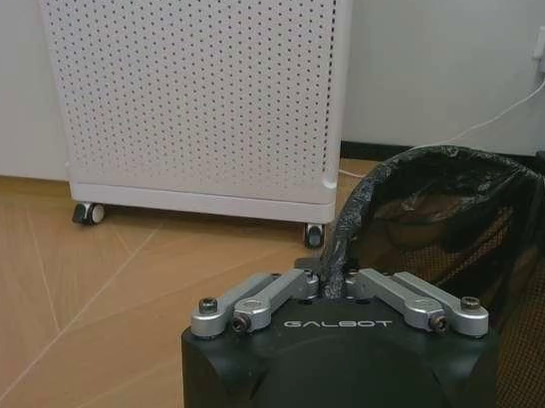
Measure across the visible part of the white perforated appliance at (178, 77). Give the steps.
Actual size ≈ 53.3 cm
Edge pixels: (55, 77), (344, 77)
Size in the image = 344 - 55 = 289 px
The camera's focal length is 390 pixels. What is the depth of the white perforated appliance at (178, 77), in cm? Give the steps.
Distance from the camera = focal length · actual size / size in the image = 390 · 53.3 / 289 = 71.9 cm
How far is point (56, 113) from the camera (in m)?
0.795
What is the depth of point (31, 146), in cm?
83.5
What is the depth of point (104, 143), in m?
0.764
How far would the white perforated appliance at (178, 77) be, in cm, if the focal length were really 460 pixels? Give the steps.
Distance from the camera = focal length · actual size / size in the image = 460 · 53.3 / 289 = 84.8 cm
